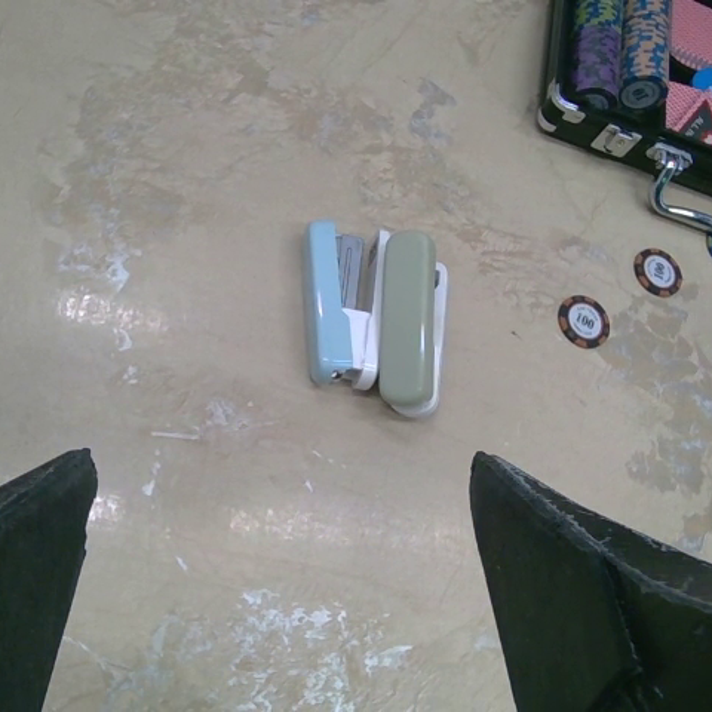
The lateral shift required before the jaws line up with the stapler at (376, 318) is 4 cm to the right.
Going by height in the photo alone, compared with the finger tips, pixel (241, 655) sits lower.
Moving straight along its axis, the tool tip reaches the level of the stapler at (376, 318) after 19 cm.
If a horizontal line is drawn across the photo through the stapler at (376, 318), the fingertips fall below it.
